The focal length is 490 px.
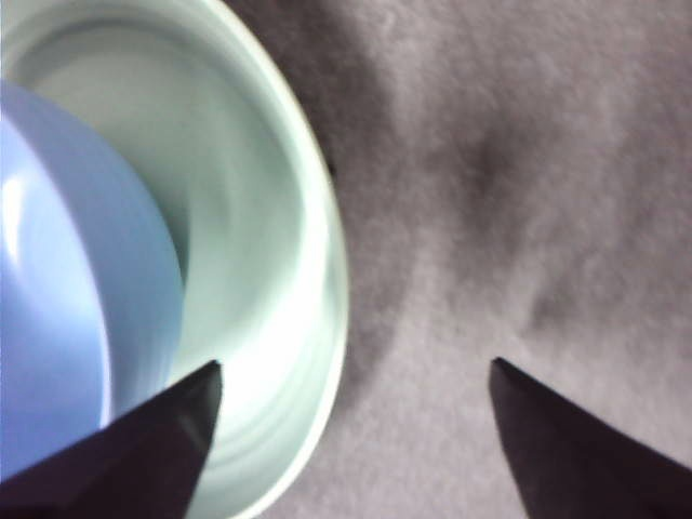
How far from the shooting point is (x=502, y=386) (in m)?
0.111

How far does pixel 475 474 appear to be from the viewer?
15.4 centimetres

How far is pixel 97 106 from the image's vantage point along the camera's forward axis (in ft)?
0.564

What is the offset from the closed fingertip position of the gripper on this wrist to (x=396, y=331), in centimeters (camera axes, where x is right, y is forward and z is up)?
(1.2, 2.9, 0.7)

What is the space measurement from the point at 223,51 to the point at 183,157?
3.7cm

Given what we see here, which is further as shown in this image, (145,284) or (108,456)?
(145,284)

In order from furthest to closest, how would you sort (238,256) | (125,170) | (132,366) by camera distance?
(238,256)
(125,170)
(132,366)

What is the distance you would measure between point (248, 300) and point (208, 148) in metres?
0.052

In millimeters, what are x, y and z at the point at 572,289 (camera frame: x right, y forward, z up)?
(59, 133, -8)

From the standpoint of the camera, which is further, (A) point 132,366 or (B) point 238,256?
(B) point 238,256

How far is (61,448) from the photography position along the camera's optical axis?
0.165m

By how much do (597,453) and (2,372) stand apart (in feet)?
0.669

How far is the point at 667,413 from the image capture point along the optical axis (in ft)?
0.431

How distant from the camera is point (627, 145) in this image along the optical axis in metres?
0.121

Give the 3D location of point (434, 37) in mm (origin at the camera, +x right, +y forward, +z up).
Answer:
(21, 131, 59)

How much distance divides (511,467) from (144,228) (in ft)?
0.355

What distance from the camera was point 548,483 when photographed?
0.303 ft

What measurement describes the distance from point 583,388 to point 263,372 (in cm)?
10.2

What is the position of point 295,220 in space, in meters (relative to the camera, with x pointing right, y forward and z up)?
(-0.019, 0.155, 0.012)

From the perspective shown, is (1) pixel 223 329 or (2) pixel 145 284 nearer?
(2) pixel 145 284

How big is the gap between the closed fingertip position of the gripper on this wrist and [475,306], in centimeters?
4.2

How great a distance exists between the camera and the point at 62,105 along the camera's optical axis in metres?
0.177

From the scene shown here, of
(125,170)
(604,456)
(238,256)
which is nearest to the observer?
(604,456)

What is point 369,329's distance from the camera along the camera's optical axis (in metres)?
0.156

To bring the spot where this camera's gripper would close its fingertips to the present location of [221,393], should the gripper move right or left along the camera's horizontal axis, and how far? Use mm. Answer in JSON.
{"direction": "left", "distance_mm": 35}

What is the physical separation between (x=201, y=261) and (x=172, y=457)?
3.40 inches

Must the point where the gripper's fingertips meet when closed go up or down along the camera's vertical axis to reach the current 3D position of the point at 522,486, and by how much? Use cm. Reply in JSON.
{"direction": "down", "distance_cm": 1.9}
